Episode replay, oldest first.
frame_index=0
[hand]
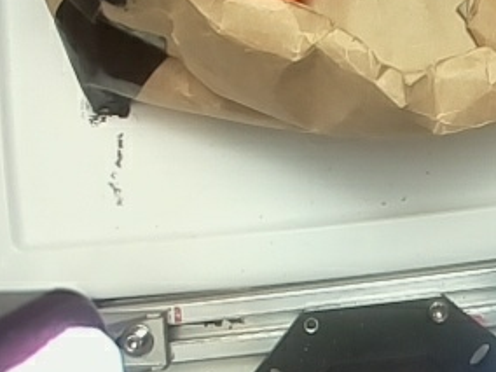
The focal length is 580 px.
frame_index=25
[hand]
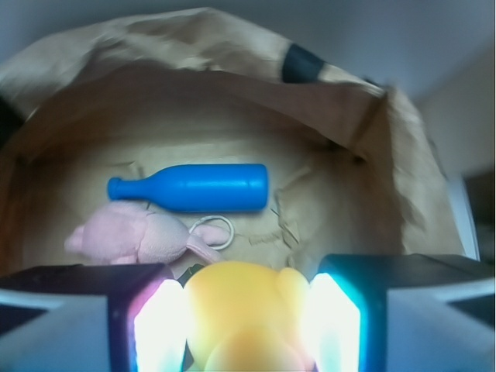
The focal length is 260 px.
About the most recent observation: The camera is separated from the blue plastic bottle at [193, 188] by 17.1 cm.
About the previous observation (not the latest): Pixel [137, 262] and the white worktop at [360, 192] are 11.8 cm apart.
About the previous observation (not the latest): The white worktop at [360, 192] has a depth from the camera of 28.9 cm.
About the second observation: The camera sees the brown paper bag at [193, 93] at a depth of 17.5 cm.
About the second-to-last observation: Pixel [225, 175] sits 29.7 cm from the camera.
